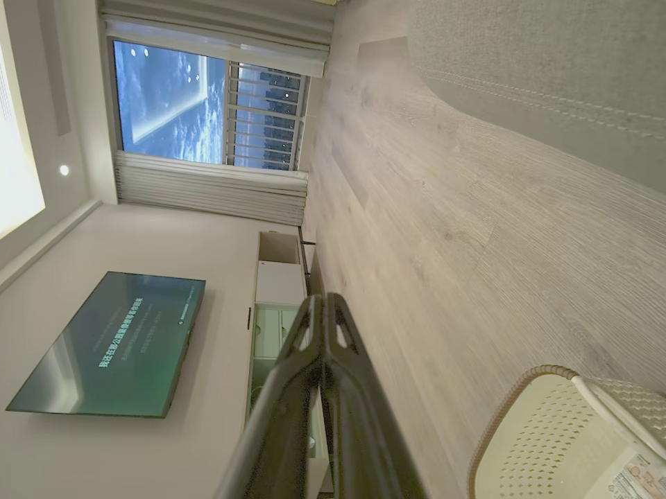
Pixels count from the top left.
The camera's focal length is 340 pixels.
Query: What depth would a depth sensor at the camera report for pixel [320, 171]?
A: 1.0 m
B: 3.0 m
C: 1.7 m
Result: B
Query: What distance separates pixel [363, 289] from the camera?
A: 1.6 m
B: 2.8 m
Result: A
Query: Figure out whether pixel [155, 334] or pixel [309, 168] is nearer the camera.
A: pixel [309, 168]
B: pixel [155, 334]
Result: B
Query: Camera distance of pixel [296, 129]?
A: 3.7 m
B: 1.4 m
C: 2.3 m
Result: A
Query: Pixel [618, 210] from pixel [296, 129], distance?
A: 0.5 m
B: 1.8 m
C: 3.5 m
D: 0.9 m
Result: C
